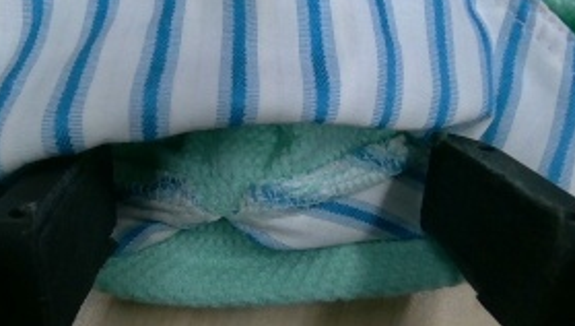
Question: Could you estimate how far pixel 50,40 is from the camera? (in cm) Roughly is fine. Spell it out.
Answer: seven centimetres

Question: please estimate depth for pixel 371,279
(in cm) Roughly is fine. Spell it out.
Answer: nine centimetres

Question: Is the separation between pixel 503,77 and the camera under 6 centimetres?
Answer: no

